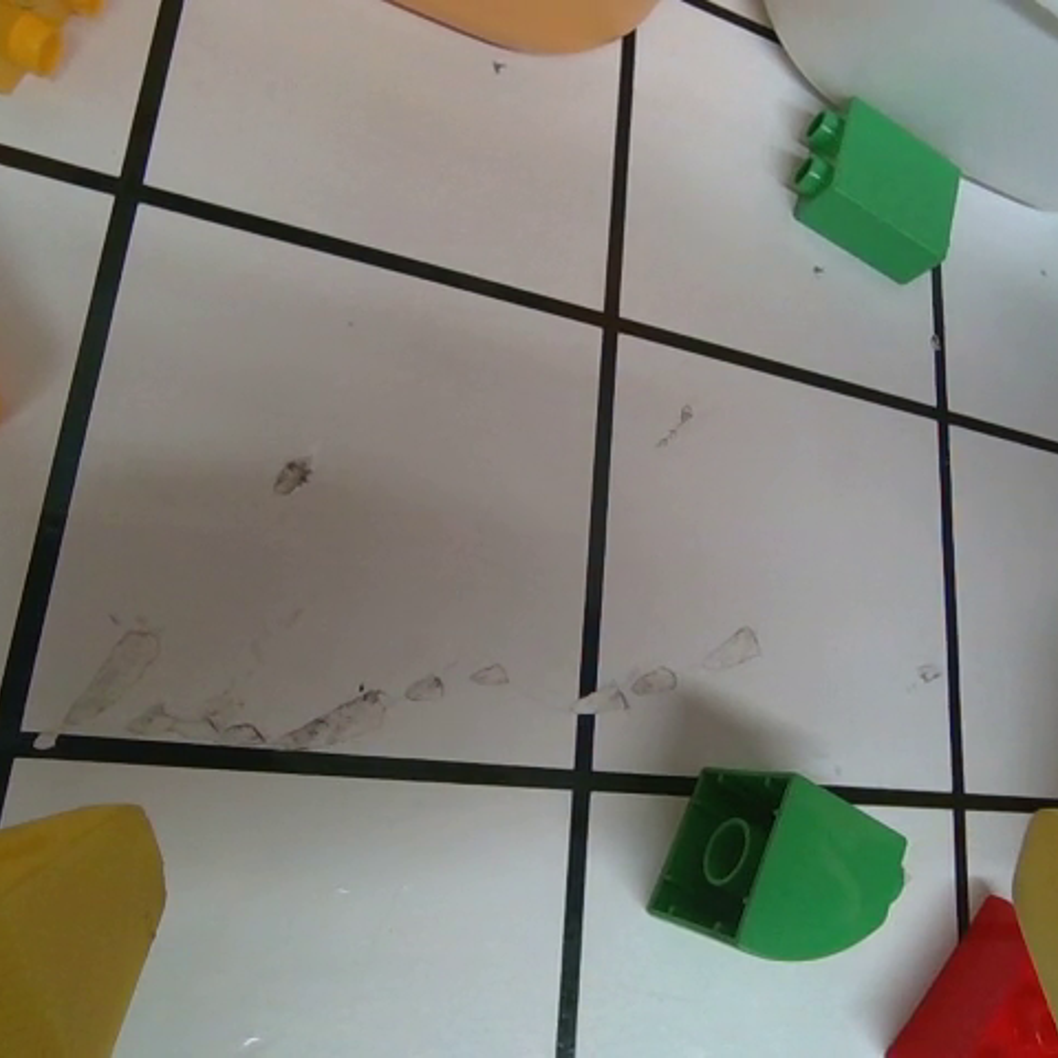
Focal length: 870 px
(1) Horizontally in the camera view, the space between the green lego at (779, 865) and the red lego at (977, 1003) lies on which side of the red lego at (977, 1003), right or left?
Solution: left
(2) Would pulling the green lego at (779, 865) toward the red lego at (977, 1003) mean dragging it to the right in the image?
Solution: yes
